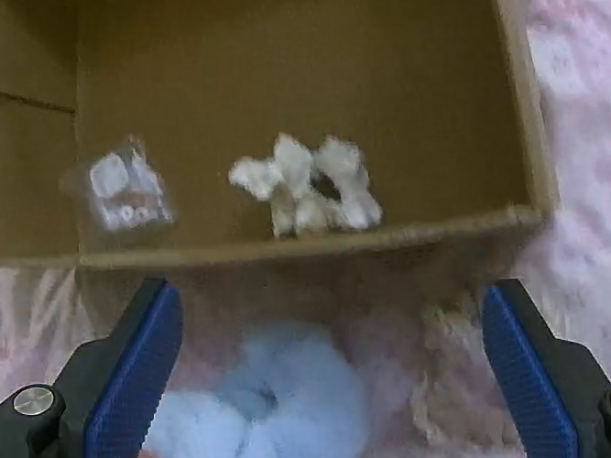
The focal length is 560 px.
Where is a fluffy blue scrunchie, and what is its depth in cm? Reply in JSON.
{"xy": [264, 422], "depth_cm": 17.3}
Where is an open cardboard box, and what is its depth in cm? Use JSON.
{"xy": [511, 23], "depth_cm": 14.1}
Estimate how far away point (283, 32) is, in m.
0.286
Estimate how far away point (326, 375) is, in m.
0.193
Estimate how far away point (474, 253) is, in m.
0.218
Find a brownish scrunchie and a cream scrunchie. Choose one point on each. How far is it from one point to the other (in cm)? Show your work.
Brownish scrunchie: at (452, 377), depth ≈ 18.1 cm
Cream scrunchie: at (308, 194), depth ≈ 23.4 cm
Gap in the image plane ≈ 7.9 cm
Depth gap = 23.4 - 18.1 = 5.3 cm
Total distance = √(gap in the image plane² + depth gap²) = √(7.9² + 5.3²) = 9.5 cm
